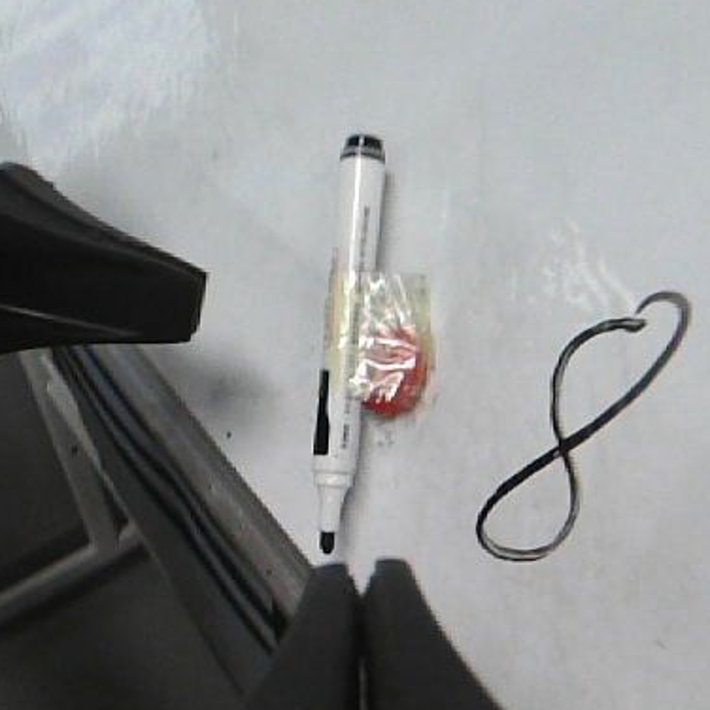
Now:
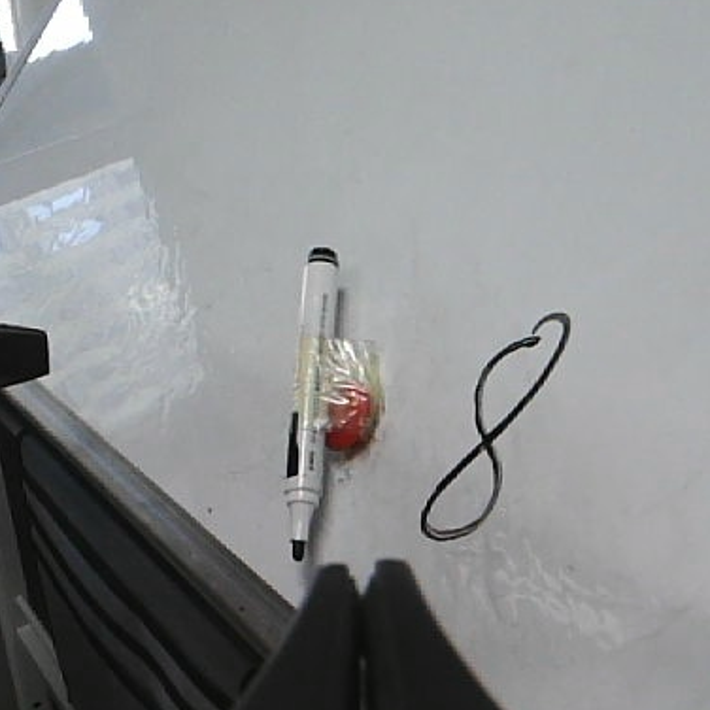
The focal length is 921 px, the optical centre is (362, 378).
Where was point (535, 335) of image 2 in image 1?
[639, 316]
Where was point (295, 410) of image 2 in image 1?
[326, 368]
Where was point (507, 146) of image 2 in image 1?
[618, 9]
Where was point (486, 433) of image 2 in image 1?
[563, 436]
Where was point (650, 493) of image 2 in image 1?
out of view
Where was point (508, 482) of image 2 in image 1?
[589, 509]
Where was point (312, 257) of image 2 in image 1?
[350, 149]
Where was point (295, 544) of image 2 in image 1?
[324, 535]
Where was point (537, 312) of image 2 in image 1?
[646, 284]
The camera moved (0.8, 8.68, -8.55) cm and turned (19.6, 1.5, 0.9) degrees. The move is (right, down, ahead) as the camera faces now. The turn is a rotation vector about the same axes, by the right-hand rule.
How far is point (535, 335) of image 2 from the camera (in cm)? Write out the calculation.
Match in image 1: (639, 316)
Lens distortion: small
Without the rotation = (639, 316) rotated by (-19.6, -1.5, -0.9) degrees = (624, 633)
Shift in y = 633 - 335 = 298 px
Pixels from centre = 633 - 378 = 255 px
Depth = (focal length * move down - pixels from centre * move ahead) / shift = (921 * 8.68 - 255 * (-8.55)) / 298 = (7994.28 - (-2180.25)) / 298 = 10174.53 / 298 = 34.1 cm
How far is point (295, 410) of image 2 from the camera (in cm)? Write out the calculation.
Match in image 1: (326, 368)
Lens distortion: small
Without the rotation = (326, 368) rotated by (-19.6, -1.5, -0.9) degrees = (301, 696)
Shift in y = 696 - 410 = 286 px
Pixels from centre = 696 - 378 = 318 px
Depth = (focal length * move down - pixels from centre * move ahead) / shift = (921 * 8.68 - 318 * (-8.55)) / 286 = (7994.28 - (-2718.9)) / 286 = 10713.18 / 286 = 37.5 cm
